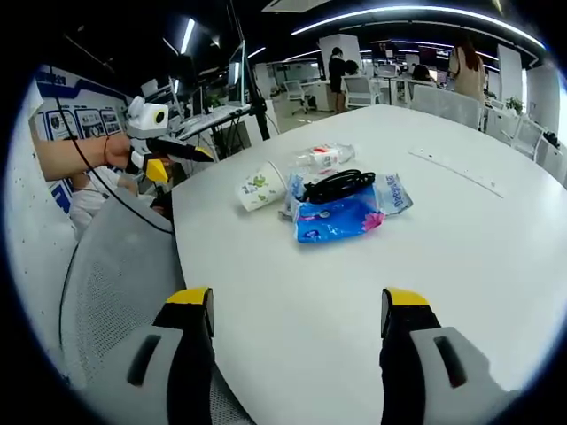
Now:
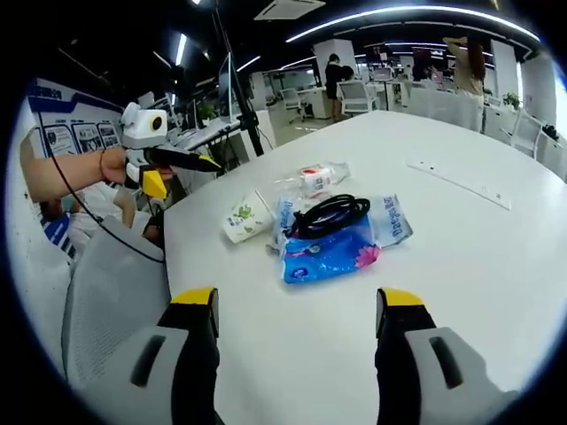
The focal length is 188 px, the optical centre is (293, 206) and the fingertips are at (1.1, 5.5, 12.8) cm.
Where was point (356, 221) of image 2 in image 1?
[362, 190]
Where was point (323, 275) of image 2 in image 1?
[333, 236]
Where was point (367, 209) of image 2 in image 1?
[372, 180]
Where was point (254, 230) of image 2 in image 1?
[267, 199]
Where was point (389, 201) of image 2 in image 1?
[391, 179]
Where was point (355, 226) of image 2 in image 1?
[361, 194]
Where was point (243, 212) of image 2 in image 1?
[257, 181]
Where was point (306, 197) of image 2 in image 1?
[315, 173]
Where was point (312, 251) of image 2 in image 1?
[322, 216]
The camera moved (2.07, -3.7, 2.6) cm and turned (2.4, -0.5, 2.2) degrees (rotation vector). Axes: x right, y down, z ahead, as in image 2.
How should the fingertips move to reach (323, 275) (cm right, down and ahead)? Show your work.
Same point in image 1: (333, 236)
Lens distortion: too large to triangulate
Estimated depth ≈ 21.8 cm
Right of the camera ≈ 3.8 cm
Down from the camera ≈ 8.5 cm
From the fingertips = (right, down, depth) - fingertips = (3.8, 8.5, 21.8) - (1.1, 5.5, 12.8) = (2.7, 3.0, 9.0) cm
Would the fingertips close on that exact spot? no
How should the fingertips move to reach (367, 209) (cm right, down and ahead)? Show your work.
Same point in image 1: (372, 180)
Lens distortion: too large to triangulate
Estimated depth ≈ 24.0 cm
Right of the camera ≈ 10.0 cm
Down from the camera ≈ 0.3 cm
From the fingertips = (right, down, depth) - fingertips = (10.0, 0.3, 24.0) - (1.1, 5.5, 12.8) = (8.9, -5.2, 11.2) cm
Would the fingertips close on that exact spot? no
